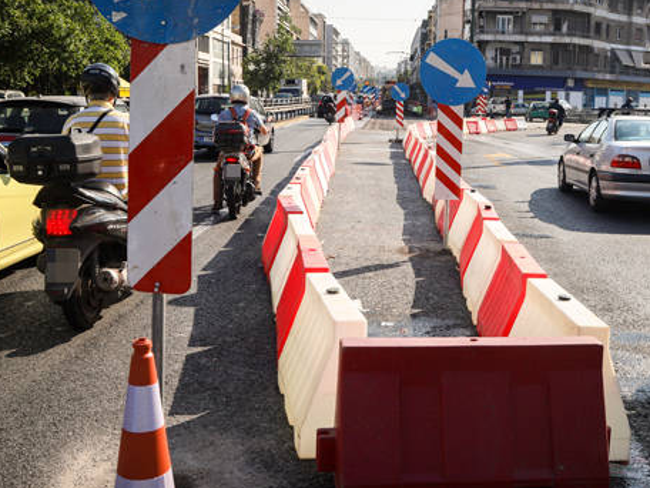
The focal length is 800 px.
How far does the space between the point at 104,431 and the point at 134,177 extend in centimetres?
140

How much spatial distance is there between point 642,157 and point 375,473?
9.32m

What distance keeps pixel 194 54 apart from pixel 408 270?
4.73 m

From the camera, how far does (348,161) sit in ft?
66.0

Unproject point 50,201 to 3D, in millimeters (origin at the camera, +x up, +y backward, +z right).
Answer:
(288, -5576, -1860)

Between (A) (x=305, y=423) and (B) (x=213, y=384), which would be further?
(B) (x=213, y=384)

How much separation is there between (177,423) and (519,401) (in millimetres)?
1802

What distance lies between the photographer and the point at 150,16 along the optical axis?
3.20 metres

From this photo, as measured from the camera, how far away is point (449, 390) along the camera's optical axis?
3.20 metres

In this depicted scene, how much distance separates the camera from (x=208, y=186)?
1475 cm

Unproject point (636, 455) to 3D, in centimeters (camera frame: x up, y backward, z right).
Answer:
(-100, -370, 146)

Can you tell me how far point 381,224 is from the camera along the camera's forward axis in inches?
416

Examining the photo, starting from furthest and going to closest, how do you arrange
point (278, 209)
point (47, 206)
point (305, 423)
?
point (278, 209), point (47, 206), point (305, 423)

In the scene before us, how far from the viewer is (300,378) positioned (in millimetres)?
4061

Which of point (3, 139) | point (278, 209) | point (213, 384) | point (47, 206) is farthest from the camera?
point (3, 139)

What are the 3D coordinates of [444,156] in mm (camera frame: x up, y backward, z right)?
(984, -8895, 1337)

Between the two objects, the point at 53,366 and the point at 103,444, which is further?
the point at 53,366

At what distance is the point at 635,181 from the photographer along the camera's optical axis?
1118 cm

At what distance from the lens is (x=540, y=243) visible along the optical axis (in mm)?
9281

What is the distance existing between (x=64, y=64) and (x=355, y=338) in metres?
47.5

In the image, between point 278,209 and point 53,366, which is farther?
point 278,209

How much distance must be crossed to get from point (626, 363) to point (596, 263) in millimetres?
3322

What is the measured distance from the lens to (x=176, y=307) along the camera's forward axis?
6.39 m
